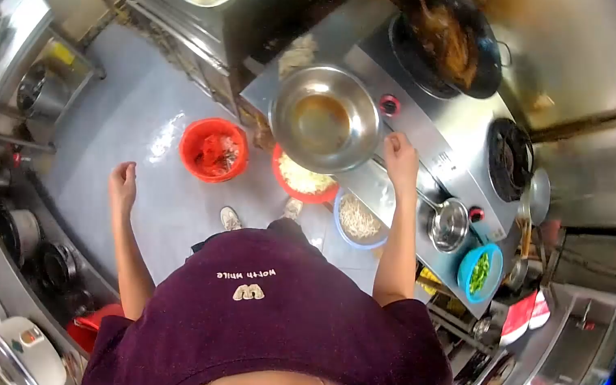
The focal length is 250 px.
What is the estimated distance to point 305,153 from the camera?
648 millimetres

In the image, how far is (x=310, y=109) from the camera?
65.2 centimetres

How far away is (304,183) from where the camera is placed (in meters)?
1.078

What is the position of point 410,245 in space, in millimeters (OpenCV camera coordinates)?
(187, 97, 422)

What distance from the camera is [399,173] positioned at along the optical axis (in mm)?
427

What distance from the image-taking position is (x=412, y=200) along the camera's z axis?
43.1cm

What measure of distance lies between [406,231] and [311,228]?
42.58 inches

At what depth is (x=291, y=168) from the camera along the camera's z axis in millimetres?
1042

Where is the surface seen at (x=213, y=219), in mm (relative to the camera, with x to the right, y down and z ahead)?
(-537, 157, 1351)

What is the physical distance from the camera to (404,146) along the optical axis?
1.437ft

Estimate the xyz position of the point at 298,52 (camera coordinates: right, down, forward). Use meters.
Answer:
(-0.019, -0.358, 0.571)

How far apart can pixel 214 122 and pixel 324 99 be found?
23.10 inches

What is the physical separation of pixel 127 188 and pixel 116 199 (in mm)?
33

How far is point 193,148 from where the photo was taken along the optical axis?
3.463ft

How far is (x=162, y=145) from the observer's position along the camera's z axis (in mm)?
1312
